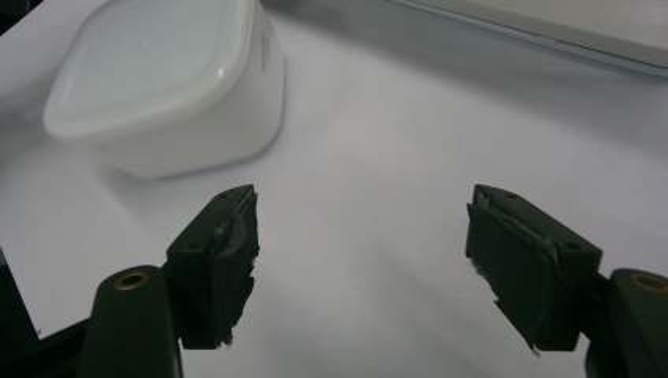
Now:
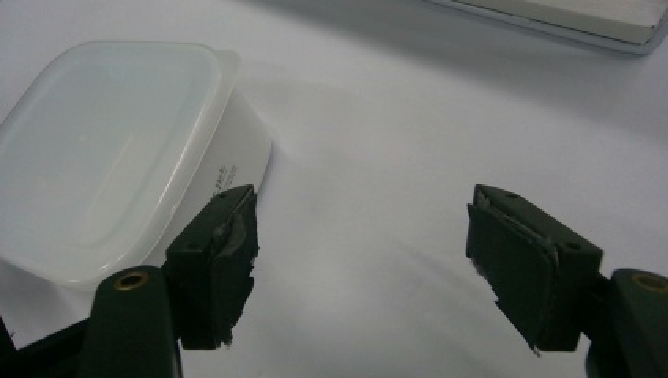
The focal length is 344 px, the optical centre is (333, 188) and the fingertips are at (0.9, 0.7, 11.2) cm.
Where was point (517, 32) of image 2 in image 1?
[543, 52]
